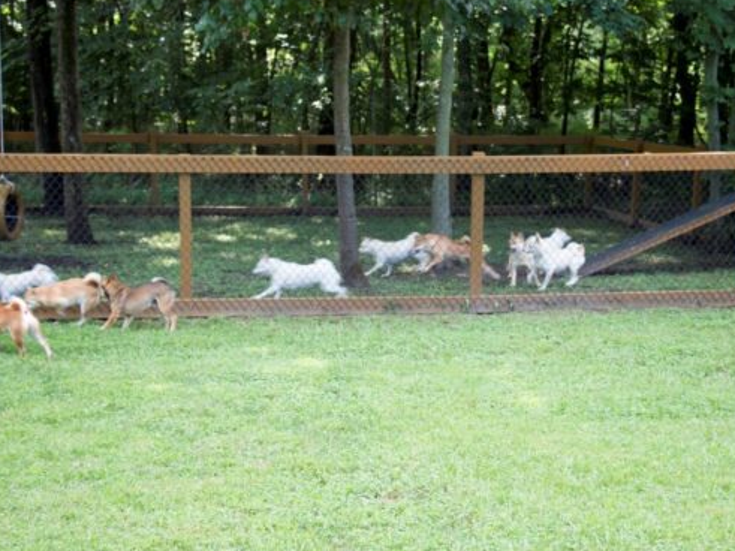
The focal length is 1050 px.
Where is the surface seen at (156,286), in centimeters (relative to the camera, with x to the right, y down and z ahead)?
(-162, 9, 812)

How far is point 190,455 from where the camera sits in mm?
5268

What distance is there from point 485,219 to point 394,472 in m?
10.6

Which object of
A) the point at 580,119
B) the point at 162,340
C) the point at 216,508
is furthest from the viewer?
the point at 580,119

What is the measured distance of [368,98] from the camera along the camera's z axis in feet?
69.3

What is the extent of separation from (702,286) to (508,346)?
123 inches

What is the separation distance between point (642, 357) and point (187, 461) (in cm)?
353

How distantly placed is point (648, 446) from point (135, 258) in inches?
291

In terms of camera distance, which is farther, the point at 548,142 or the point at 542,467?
the point at 548,142

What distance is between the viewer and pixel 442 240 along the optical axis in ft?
34.1

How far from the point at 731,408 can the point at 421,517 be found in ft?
8.23

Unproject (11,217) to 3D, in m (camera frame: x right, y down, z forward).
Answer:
(-3.91, -0.63, 11.66)

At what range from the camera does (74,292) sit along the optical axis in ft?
26.8

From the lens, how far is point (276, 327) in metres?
8.29

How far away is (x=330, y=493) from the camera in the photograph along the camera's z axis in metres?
4.77

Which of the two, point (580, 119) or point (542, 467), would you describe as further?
point (580, 119)

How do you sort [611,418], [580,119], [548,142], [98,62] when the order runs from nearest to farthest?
[611,418] < [548,142] < [98,62] < [580,119]

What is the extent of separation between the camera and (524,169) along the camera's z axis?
8960mm

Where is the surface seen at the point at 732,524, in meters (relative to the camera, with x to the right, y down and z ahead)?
(1.55, 1.06, 4.44)

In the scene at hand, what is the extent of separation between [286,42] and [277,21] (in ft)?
29.5

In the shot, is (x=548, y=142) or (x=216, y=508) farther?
(x=548, y=142)

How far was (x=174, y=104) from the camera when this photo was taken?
2094 cm

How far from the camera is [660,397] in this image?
633 cm
